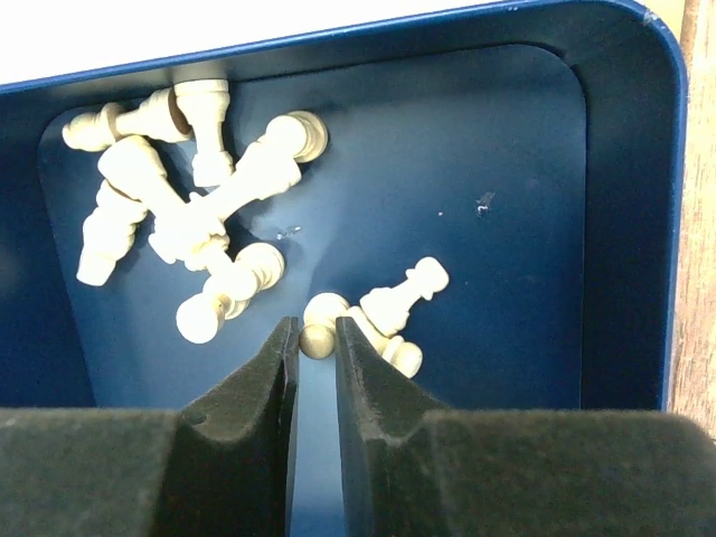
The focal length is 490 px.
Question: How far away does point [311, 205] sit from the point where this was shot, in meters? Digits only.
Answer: 0.160

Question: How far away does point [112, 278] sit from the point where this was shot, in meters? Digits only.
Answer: 0.174

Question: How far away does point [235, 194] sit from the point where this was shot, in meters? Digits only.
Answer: 0.142

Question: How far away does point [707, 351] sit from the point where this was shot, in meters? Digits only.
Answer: 0.135

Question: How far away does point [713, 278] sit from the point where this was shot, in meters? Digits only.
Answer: 0.131

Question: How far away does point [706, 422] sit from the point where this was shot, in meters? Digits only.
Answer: 0.140

